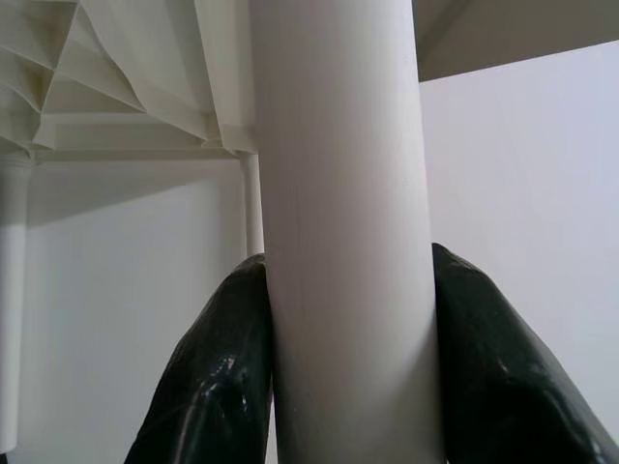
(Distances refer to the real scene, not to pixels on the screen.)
(1) Judging from the image, how far is pixel <368, 232> from pixel <457, 442>? Reply in plain English.
Solution: It's about 1.4 in.
(2) Please compute the straight-line distance between pixel <403, 29> and pixel <386, 364>. Reply in plain English.
Solution: Approximately 2.3 in.
(3) What distance separates pixel <410, 270> from the camera? Reply in plain English.
Solution: That's 2.6 in.
